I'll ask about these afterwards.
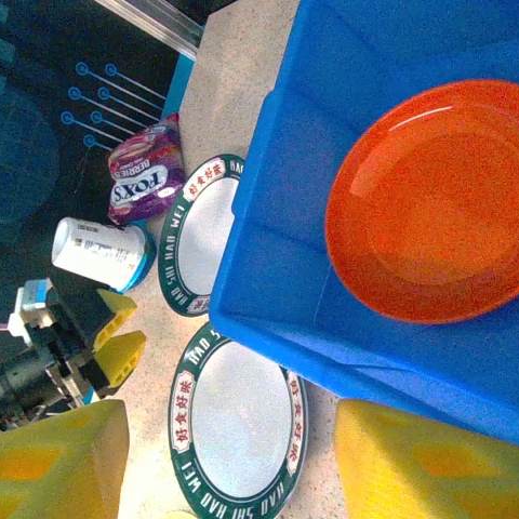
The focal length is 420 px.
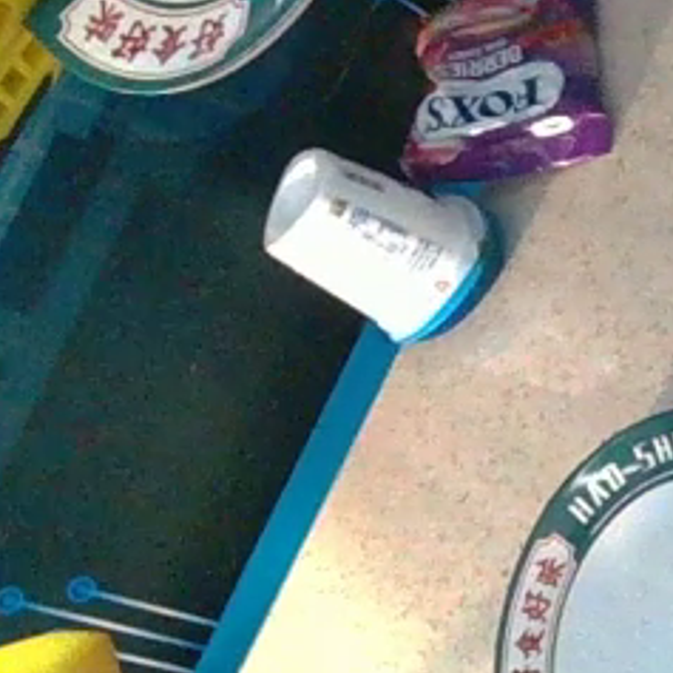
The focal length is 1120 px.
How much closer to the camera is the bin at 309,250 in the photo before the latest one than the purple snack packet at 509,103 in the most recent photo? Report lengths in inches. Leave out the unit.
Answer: 12.1
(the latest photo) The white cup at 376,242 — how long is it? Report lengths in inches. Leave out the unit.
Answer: 5.0
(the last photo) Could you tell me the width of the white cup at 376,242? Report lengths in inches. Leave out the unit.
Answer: 2.8
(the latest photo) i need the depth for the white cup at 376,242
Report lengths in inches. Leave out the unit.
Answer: 23.5
